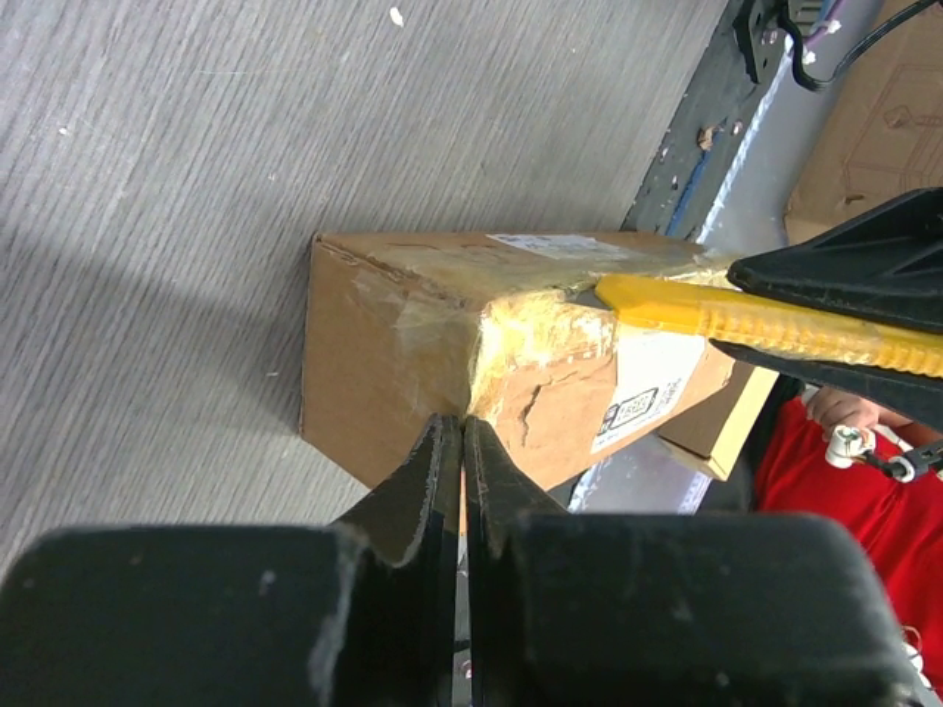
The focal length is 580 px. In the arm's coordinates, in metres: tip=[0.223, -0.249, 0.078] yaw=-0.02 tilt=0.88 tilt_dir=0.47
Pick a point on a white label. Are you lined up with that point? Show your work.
White label: at (656, 361)
Where the gripper would land if lowered vertically: (382, 385)
Offset right in the picture ≈ 0.097 m
Offset up in the picture ≈ -0.017 m, after correcting for the viewing angle (in raw pixels, the point is above the landing spot)
Picture right, in the arm's axes = (cos(yaw), sin(yaw)) = (cos(-0.02), sin(-0.02)) = (1.000, -0.020)
Picture up, in the arm's axes = (-sin(yaw), cos(yaw)) = (0.020, 1.000)
Move = offset right × picture right + offset up × picture up = 0.097 × (1.000, -0.020) + (-0.017) × (0.020, 1.000) = (0.097, -0.019) m
Goal = tip + move = (0.223, -0.249) + (0.097, -0.019) = (0.320, -0.268) m
Length of the move = √(0.097² + (-0.019)²) = 0.099 m
Lined up (within 0.02 m)? 0.099 ≥ 0.02, so no
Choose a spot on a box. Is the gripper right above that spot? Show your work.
Box: at (430, 323)
Where the gripper would land if lowered vertically: (382, 385)
Offset right in the picture ≈ 0.000 m
Offset up in the picture ≈ 0.027 m
Picture right, in the arm's axes = (cos(yaw), sin(yaw)) = (cos(-0.02), sin(-0.02)) = (1.000, -0.020)
Picture up, in the arm's axes = (-sin(yaw), cos(yaw)) = (0.020, 1.000)
Move = offset right × picture right + offset up × picture up = 0.000 × (1.000, -0.020) + 0.027 × (0.020, 1.000) = (0.001, 0.027) m
Goal = tip + move = (0.223, -0.249) + (0.001, 0.027) = (0.224, -0.222) m
Length of the move = √(0.001² + 0.027²) = 0.027 m
Lined up (within 0.02 m)? 0.027 ≥ 0.02, so no
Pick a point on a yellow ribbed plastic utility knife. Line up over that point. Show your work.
Yellow ribbed plastic utility knife: at (646, 302)
Where the gripper would land if lowered vertically: (382, 385)
Offset right in the picture ≈ 0.052 m
Offset up in the picture ≈ 0.025 m
Picture right, in the arm's axes = (cos(yaw), sin(yaw)) = (cos(-0.02), sin(-0.02)) = (1.000, -0.020)
Picture up, in the arm's axes = (-sin(yaw), cos(yaw)) = (0.020, 1.000)
Move = offset right × picture right + offset up × picture up = 0.052 × (1.000, -0.020) + 0.025 × (0.020, 1.000) = (0.052, 0.024) m
Goal = tip + move = (0.223, -0.249) + (0.052, 0.024) = (0.275, -0.225) m
Length of the move = √(0.052² + 0.024²) = 0.057 m
Lined up before moving (within 0.02 m)? 0.057 ≥ 0.02, so no
